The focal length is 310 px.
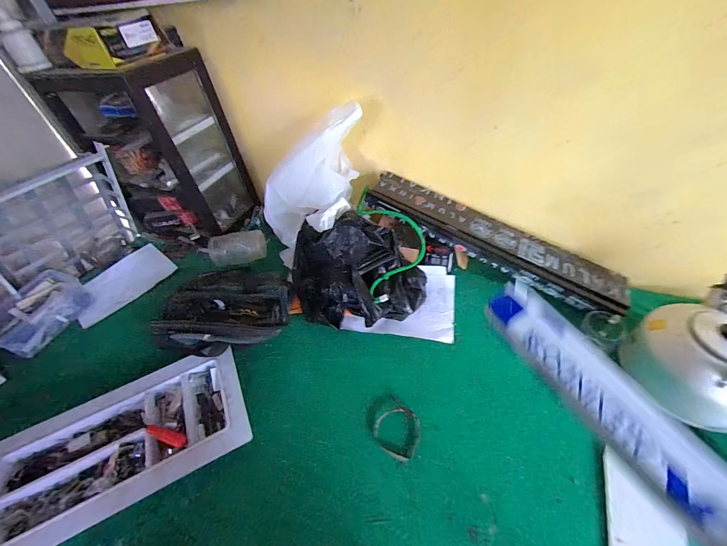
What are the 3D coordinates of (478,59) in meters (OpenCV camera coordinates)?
(0.244, -0.455, 0.667)

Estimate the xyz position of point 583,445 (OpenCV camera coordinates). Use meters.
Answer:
(0.409, 0.321, 0.582)

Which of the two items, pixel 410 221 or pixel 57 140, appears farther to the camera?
pixel 57 140

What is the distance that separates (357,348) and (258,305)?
0.30 meters

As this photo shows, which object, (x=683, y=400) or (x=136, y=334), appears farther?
(x=136, y=334)

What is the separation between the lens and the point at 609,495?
53.1 cm

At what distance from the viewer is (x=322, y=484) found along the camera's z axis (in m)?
0.59

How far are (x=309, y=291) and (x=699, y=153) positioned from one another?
0.88 metres

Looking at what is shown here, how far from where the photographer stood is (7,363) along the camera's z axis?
83.7 cm

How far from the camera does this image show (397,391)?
2.246 feet

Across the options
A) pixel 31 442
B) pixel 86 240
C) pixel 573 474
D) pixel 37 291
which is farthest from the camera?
pixel 86 240

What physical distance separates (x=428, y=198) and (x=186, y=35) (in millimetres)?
781

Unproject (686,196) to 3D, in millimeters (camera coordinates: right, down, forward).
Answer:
(652, -154, 631)

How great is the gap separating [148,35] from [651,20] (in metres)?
1.05

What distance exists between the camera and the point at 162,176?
995 millimetres

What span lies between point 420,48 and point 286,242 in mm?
662

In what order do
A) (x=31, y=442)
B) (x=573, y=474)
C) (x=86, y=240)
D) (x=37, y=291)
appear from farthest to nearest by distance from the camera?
(x=86, y=240)
(x=37, y=291)
(x=31, y=442)
(x=573, y=474)

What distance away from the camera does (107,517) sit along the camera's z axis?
1.843 feet

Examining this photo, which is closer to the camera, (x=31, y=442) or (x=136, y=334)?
(x=31, y=442)

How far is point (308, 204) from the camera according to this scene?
90.2 cm

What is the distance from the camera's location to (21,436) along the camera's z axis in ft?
2.13

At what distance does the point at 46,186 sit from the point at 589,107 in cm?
145.9

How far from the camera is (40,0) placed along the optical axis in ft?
2.81
